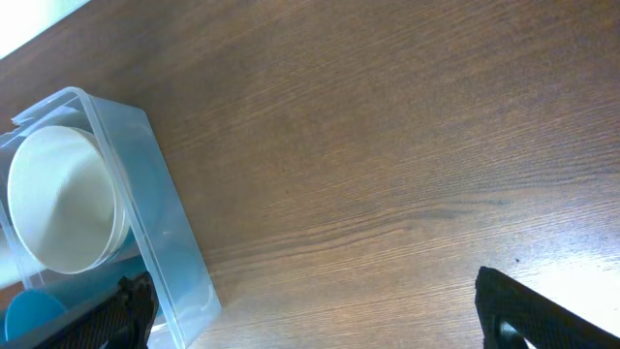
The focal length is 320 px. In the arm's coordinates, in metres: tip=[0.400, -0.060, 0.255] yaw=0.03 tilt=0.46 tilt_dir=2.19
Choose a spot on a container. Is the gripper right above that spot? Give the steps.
Container: pixel (74, 110)
Going straight down, the gripper lands at: (372, 194)
Offset right in the picture ≈ -0.320 m
Offset up in the picture ≈ 0.093 m
Picture right, in the arm's axes = (cos(yaw), sin(yaw)) = (cos(0.03), sin(0.03)) = (1.000, 0.030)
Picture up, in the arm's axes = (-sin(yaw), cos(yaw)) = (-0.030, 1.000)
Move = offset right · picture right + offset up · picture up = -0.320 · (1.000, 0.030) + 0.093 · (-0.030, 1.000) = (-0.323, 0.083) m
Target = tip + move = (0.400, -0.060) + (-0.323, 0.083) = (0.077, 0.023) m
Length of the move = √((-0.323)² + 0.083²) = 0.333 m
Lined up (within 0.02 m)? 0.333 ≥ 0.02, so no
